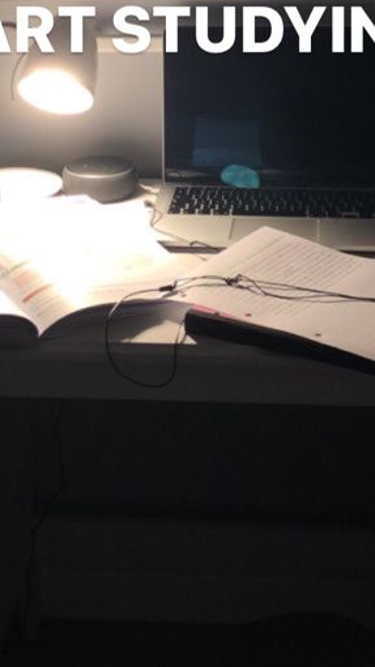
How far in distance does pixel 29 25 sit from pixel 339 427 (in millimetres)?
834

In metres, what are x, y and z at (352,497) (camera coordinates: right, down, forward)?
(0.28, 0.27, 2.07)

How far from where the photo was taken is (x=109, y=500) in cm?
212

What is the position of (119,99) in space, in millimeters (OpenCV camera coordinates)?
(-109, -374, 1868)

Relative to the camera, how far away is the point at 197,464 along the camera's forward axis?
2074mm

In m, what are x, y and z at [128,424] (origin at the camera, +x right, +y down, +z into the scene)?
(-0.10, 0.15, 2.05)

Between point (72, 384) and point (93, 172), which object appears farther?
point (93, 172)

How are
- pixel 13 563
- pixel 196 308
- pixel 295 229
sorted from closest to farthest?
pixel 196 308, pixel 295 229, pixel 13 563

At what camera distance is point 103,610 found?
213 cm

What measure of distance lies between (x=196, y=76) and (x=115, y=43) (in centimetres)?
14

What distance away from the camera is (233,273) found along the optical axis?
4.81 ft

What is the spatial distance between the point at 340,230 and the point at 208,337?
34cm

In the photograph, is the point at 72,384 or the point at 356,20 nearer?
the point at 72,384

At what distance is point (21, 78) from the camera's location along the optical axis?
165 cm

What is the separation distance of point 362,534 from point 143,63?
2.83ft

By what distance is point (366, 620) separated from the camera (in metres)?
2.10

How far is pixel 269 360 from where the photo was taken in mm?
1361

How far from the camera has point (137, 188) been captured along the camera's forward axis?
6.01 ft

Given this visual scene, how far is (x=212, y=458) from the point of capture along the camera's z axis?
81.4 inches

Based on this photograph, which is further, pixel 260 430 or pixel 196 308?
pixel 260 430

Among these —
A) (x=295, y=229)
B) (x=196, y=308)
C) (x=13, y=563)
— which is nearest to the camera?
(x=196, y=308)

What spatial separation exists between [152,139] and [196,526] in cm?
66

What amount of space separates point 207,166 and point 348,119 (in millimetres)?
225
